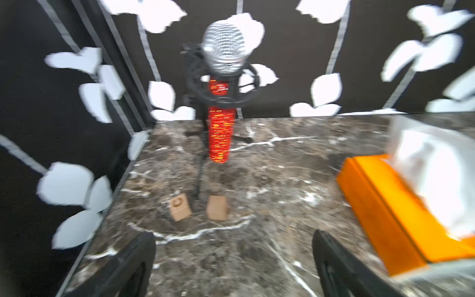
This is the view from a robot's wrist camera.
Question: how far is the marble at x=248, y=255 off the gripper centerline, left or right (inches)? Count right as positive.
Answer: 0.9

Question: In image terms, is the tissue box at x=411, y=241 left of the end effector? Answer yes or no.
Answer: No

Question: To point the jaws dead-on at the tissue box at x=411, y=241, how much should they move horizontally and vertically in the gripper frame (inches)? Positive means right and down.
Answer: [8.4, 4.0]

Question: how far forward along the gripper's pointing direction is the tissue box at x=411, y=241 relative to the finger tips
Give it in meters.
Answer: 0.066

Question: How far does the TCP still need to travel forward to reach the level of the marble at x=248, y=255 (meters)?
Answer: 0.099

